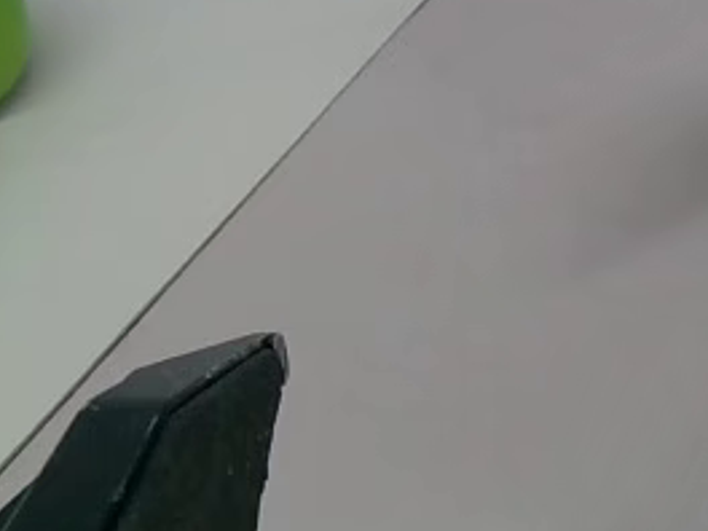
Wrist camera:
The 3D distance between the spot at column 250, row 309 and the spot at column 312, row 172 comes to 2.3 inches.
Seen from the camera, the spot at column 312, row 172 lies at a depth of 13.0 inches.
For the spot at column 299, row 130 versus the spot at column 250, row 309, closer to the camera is the spot at column 250, row 309.
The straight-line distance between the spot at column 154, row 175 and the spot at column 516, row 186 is 4.4 inches.
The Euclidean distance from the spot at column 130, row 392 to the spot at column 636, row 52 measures 11.8 inches.
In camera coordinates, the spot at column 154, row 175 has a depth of 13.6 inches.
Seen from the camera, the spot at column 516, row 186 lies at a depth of 12.2 inches.
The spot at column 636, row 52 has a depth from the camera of 13.8 inches.
